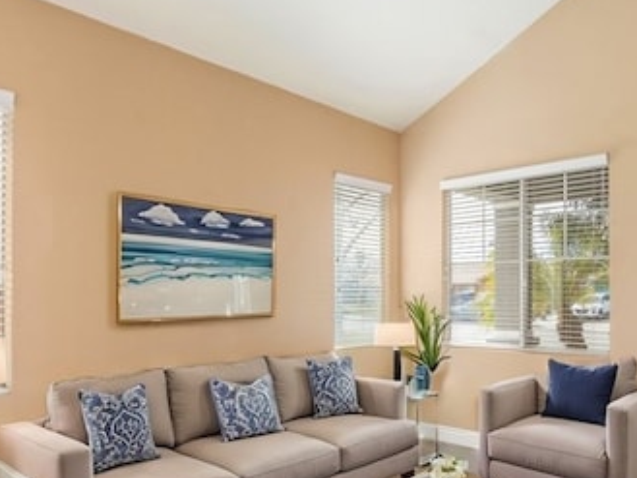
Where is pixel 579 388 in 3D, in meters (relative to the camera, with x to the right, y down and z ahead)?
(1.69, 0.96, 3.46)

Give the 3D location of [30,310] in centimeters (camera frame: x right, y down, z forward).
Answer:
(-149, 40, 331)

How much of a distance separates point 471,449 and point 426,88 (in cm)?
303

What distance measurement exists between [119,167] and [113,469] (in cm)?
173

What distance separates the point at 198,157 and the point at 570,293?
2826 millimetres

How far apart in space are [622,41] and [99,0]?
3.31 metres

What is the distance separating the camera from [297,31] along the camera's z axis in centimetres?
408

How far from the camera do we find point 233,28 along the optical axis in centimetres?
395

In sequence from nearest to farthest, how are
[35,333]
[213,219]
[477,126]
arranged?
[35,333]
[213,219]
[477,126]

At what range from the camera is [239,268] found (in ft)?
13.8

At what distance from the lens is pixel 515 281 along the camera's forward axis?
4.50m

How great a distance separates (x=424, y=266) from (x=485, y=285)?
0.62 meters

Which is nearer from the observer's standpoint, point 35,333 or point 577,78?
point 35,333

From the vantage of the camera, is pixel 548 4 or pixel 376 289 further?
pixel 376 289

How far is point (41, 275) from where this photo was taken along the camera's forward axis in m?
3.37

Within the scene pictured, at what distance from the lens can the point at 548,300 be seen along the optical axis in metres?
4.27

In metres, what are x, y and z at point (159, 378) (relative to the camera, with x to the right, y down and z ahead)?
(-0.90, 0.82, 3.47)

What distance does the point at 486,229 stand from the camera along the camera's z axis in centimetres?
475

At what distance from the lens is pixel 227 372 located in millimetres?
3690

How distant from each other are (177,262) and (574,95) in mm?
3046

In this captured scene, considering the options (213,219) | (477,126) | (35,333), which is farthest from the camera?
(477,126)

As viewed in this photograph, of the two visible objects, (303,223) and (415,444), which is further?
(303,223)

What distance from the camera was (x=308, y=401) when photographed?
3950 mm
